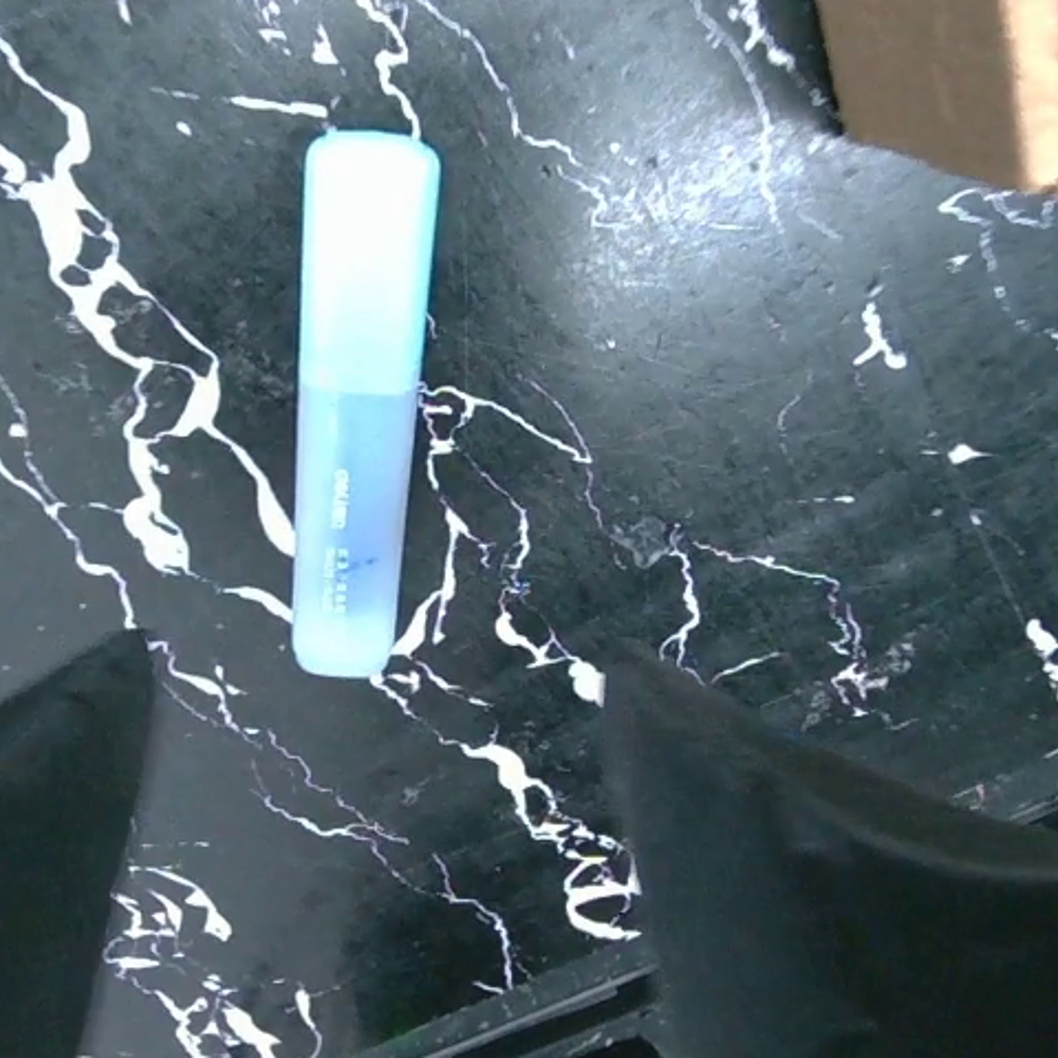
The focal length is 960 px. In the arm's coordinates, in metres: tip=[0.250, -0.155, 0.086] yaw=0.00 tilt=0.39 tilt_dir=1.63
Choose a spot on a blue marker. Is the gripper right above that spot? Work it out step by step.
Blue marker: pixel (371, 170)
Where the gripper would land: (385, 500)
Offset right in the picture ~ -0.002 m
Offset up in the picture ~ 0.064 m
Picture right, in the arm's axes = (cos(yaw), sin(yaw)) = (cos(0.00), sin(0.00)) = (1.000, 0.000)
Picture up, in the arm's axes = (-sin(yaw), cos(yaw)) = (0.000, 1.000)
Move = offset right * picture right + offset up * picture up = -0.002 * (1.000, 0.000) + 0.064 * (0.000, 1.000) = (-0.002, 0.064) m
New position = tip + move = (0.250, -0.155) + (-0.002, 0.064) = (0.248, -0.091) m
Distance to move = sqrt((-0.002)**2 + 0.064**2) = 0.064 m
Lined up (within 0.02 m)? 0.064 >= 0.02, so no
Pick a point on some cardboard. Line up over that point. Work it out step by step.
Cardboard: pixel (1041, 93)
Where the gripper would land: (385, 500)
Offset right in the picture ~ 0.081 m
Offset up in the picture ~ 0.080 m
Picture right, in the arm's axes = (cos(yaw), sin(yaw)) = (cos(0.00), sin(0.00)) = (1.000, 0.000)
Picture up, in the arm's axes = (-sin(yaw), cos(yaw)) = (0.000, 1.000)
Move = offset right * picture right + offset up * picture up = 0.081 * (1.000, 0.000) + 0.080 * (0.000, 1.000) = (0.081, 0.080) m
New position = tip + move = (0.250, -0.155) + (0.081, 0.080) = (0.331, -0.075) m
Distance to move = sqrt(0.081**2 + 0.080**2) = 0.114 m
Lined up before the move (within 0.02 m)? 0.114 >= 0.02, so no
